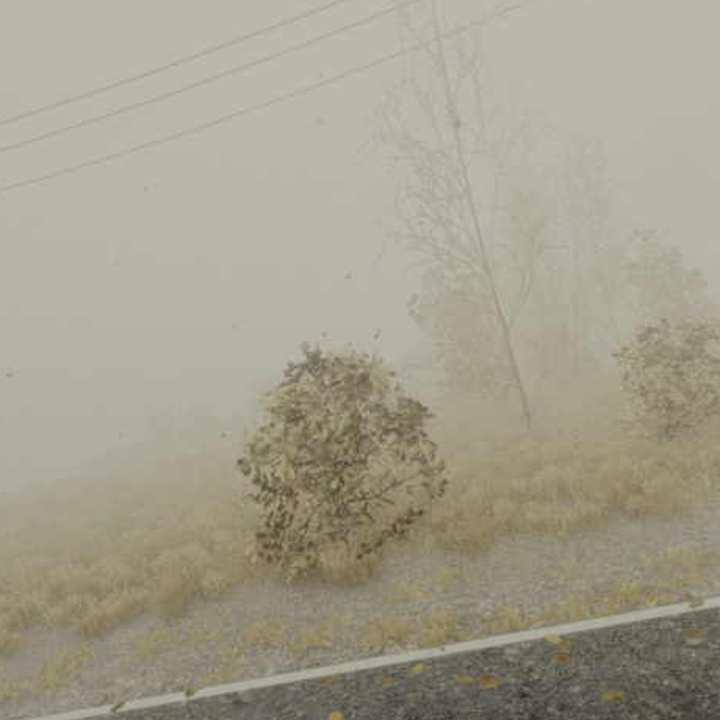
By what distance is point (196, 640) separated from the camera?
6.24m

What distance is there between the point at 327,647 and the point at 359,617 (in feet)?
1.91

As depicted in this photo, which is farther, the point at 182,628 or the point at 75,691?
the point at 182,628

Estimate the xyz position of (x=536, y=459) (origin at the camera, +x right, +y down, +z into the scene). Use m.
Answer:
(3.29, 1.88, 9.17)

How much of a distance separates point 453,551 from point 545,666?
296 cm

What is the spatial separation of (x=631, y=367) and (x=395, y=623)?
21.1 ft

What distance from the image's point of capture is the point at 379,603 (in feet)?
19.7

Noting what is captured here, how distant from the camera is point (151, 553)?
9769 millimetres

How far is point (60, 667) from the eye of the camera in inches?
253

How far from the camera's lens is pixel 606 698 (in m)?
3.38

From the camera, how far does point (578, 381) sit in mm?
16440

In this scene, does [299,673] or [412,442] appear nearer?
[299,673]

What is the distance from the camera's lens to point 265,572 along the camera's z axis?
7.82 meters

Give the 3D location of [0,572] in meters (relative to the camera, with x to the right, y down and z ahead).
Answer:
(-8.27, 4.93, 11.89)

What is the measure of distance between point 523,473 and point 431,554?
3.36 meters

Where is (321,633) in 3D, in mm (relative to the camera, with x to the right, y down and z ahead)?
(-412, 3013, 5480)

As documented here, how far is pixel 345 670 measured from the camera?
4620 millimetres

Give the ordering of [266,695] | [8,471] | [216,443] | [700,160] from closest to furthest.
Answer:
[266,695]
[216,443]
[700,160]
[8,471]

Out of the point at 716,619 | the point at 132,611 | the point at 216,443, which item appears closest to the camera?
the point at 716,619

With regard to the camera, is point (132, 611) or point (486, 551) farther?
point (132, 611)

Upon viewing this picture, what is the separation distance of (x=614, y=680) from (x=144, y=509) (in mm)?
12722

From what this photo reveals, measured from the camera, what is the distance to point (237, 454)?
19.6 meters
